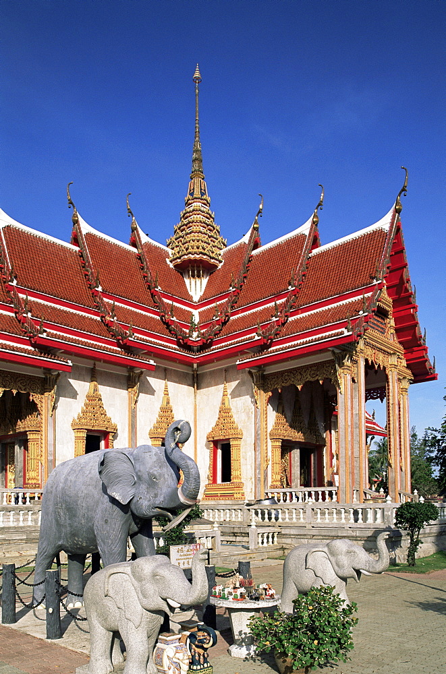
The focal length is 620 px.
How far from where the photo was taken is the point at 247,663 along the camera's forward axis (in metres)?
5.86

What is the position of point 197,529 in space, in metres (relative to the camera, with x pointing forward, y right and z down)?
(14.43, -0.60, 4.51)

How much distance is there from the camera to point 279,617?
5434 millimetres

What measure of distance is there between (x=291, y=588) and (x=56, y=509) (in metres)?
2.83

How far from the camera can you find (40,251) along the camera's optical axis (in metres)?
18.9

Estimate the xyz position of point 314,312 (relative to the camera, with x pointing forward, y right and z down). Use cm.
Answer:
(1819, 269, -73)

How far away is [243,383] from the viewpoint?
19.1 meters

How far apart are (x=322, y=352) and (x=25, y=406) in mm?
8126

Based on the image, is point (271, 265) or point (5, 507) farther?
point (271, 265)

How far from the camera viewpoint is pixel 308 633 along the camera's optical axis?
5105 millimetres

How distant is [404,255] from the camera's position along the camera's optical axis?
60.7ft

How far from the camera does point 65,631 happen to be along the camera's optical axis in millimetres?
7031

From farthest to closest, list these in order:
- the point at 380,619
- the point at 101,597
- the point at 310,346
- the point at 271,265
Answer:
1. the point at 271,265
2. the point at 310,346
3. the point at 380,619
4. the point at 101,597

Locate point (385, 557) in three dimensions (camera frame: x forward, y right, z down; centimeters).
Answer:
(575, 152, 206)

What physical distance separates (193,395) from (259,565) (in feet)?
28.3

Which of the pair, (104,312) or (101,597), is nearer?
(101,597)

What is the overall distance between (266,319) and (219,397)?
2924 millimetres

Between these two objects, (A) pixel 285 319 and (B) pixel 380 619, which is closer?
(B) pixel 380 619

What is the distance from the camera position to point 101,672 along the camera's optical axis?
5102mm

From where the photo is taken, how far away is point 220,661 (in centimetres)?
592

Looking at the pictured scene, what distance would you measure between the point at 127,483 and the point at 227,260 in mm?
18127

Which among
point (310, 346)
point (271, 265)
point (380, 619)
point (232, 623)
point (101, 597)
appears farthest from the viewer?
point (271, 265)

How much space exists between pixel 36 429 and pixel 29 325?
265 centimetres
